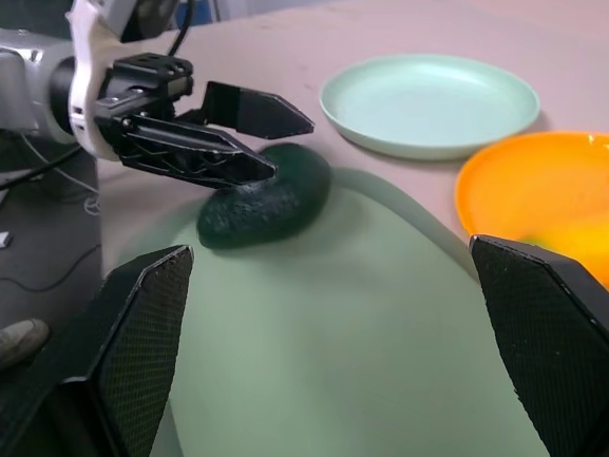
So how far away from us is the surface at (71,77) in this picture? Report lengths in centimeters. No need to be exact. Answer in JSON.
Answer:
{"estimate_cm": 25}
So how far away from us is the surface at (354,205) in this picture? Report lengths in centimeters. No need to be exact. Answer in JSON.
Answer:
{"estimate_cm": 29}
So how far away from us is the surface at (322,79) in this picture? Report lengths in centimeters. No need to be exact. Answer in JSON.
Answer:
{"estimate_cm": 48}
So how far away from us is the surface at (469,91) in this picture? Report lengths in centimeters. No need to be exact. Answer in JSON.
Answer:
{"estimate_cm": 41}
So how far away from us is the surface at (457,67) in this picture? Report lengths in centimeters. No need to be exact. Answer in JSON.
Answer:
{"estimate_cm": 44}
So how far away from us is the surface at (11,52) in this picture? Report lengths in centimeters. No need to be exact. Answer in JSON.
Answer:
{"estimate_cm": 24}
